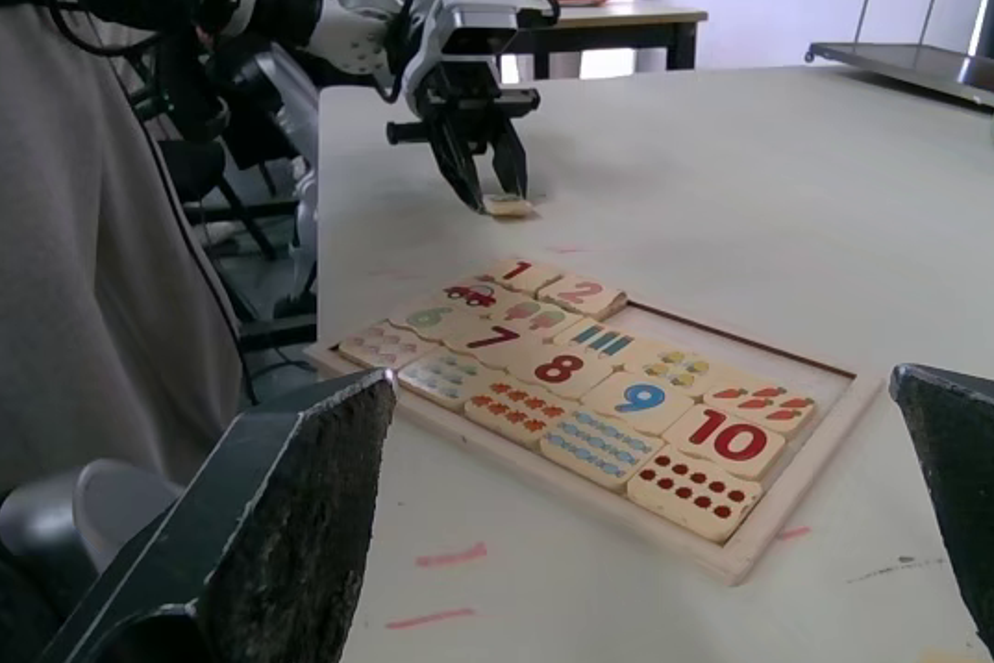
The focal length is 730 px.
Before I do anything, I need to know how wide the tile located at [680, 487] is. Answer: 35 millimeters
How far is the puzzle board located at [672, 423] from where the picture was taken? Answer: 252 millimeters
